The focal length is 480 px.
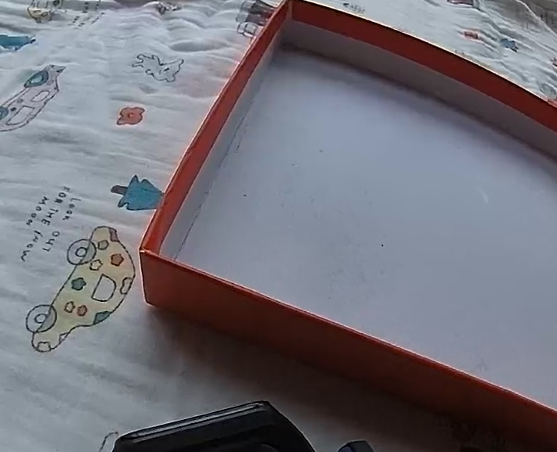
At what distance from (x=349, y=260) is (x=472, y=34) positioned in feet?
0.861

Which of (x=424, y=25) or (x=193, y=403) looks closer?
(x=193, y=403)

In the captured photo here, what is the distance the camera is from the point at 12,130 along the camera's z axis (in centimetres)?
19.3

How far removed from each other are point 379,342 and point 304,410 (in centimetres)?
3.5

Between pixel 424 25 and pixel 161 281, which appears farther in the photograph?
pixel 424 25

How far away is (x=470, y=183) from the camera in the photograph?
8.85 inches

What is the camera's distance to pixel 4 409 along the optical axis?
120mm

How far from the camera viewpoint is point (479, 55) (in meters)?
0.319

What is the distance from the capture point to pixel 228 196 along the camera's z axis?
186 millimetres

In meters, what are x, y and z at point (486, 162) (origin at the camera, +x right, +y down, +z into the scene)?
(0.111, -0.037, 0.239)

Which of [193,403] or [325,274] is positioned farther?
[325,274]

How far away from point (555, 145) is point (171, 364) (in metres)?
0.257

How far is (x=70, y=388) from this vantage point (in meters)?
0.129

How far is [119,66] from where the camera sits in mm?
232

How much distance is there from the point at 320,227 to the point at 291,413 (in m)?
0.074

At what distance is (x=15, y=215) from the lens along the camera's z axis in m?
0.164

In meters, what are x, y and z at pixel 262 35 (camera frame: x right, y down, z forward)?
(-0.003, -0.091, 0.217)
